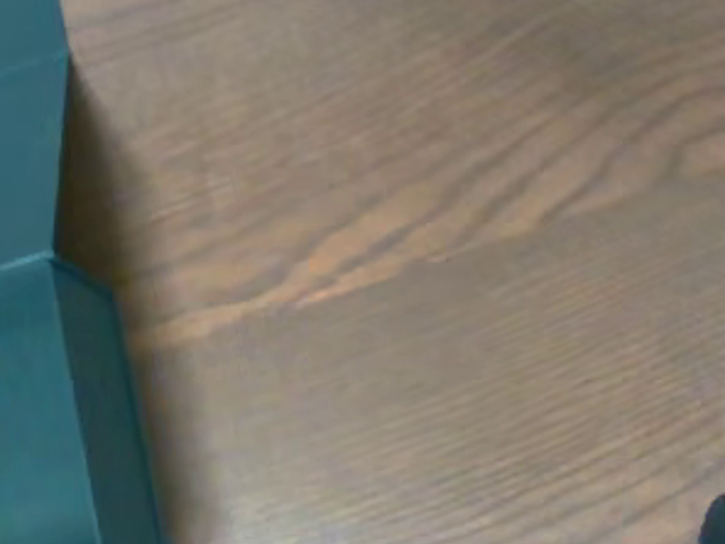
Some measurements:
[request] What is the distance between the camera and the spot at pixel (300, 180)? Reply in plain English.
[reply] The camera sees the spot at pixel (300, 180) at a depth of 45.9 cm.
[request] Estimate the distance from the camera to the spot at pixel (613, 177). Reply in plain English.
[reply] From where the picture was taken, the spot at pixel (613, 177) is about 44.4 cm away.
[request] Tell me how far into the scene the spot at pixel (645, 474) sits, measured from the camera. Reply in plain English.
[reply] Seen from the camera, the spot at pixel (645, 474) lies at a depth of 40.5 cm.
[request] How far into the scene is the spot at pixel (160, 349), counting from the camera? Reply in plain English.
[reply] The distance from the camera to the spot at pixel (160, 349) is 44.0 cm.
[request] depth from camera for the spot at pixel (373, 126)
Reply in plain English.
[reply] The image puts the spot at pixel (373, 126) at a depth of 46.4 cm.
